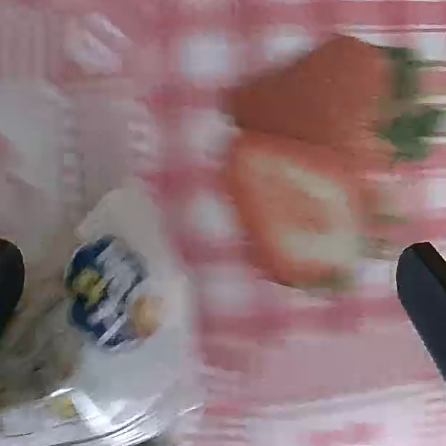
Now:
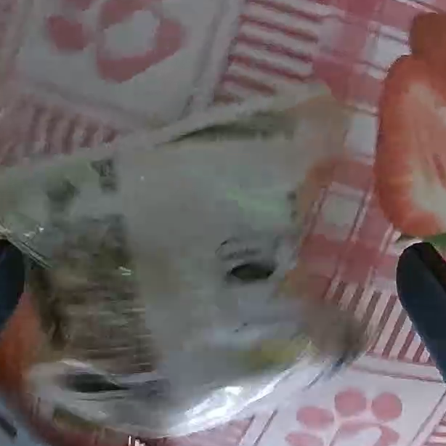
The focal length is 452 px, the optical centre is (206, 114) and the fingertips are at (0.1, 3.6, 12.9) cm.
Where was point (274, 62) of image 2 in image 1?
[111, 186]
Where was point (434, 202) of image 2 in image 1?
[313, 251]
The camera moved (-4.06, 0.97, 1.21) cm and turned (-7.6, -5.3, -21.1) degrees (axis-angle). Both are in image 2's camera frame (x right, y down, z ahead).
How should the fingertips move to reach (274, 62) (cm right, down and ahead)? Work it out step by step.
Same point in image 1: (111, 186)
Lens distortion: small
Corrected for the turn = (111, 186) rotated by (7.6, 5.3, 21.1) degrees = (145, 96)
Disparity in x = 145 - 274 = -129 px
Pixels from centre = 145 - 206 = -61 px
Depth = (focal length * move right - pixels from centre * move ahead) / disparity = (452 * (-4.06) - (-61) * 1.21) / (-129) = (-1835.12 - (-73.81)) / (-129) = -1761.31 / (-129) = 13.7 cm
Right of the camera = (x - centre x) * depth / focal length = (274 - 206) * 13.7 / 452 = 2.1 cm
Down from the camera = (y - centre y) * depth / focal length = (62 - 114) * 13.7 / 452 = -1.6 cm
Offset = (right, down, depth) - fingertips = (2.1, -1.6, 13.7) - (0.1, 3.6, 12.9) = (2.0, -5.2, 0.8) cm
If I closed now, would that point be between the fingertips? no
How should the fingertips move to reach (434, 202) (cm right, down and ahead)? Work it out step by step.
Same point in image 1: (313, 251)
Lens distortion: too large to triangulate
Depth ≈ 13.2 cm
Right of the camera ≈ 7.4 cm
Down from the camera ≈ 2.9 cm
Offset = (right, down, depth) - fingertips = (7.4, 2.9, 13.2) - (0.1, 3.6, 12.9) = (7.3, -0.7, 0.3) cm
If I closed now, would that point be between the fingertips? no
